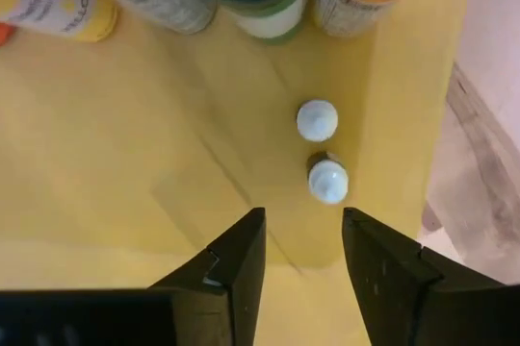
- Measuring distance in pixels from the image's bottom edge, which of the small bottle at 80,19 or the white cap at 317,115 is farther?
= the small bottle
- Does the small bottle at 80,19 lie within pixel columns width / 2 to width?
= no
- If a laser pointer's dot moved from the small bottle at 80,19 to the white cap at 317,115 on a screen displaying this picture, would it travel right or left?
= right
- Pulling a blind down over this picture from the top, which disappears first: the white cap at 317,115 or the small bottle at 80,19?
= the small bottle
